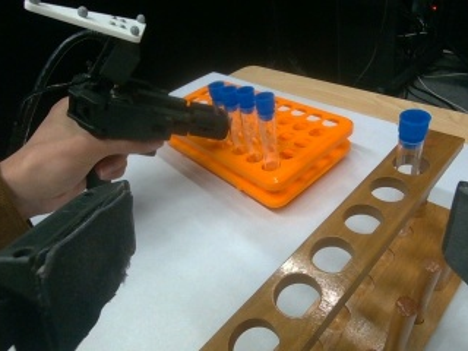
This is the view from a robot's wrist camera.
Operator: In the actual world, the blue cap at pixel 414,117 is how far from the wooden peg rack at pixel 378,309? Write numbers in words.
Robot: Thirteen centimetres
Operator: Of the wooden peg rack at pixel 378,309 and the blue-capped tube at pixel 265,98, which lies nearer to the camera?
Robot: The wooden peg rack
Operator: What is the distance between the orange rack at pixel 315,130 and the blue-capped tube at pixel 265,98, measured point to point? Write numbers in words.
Robot: Ten centimetres
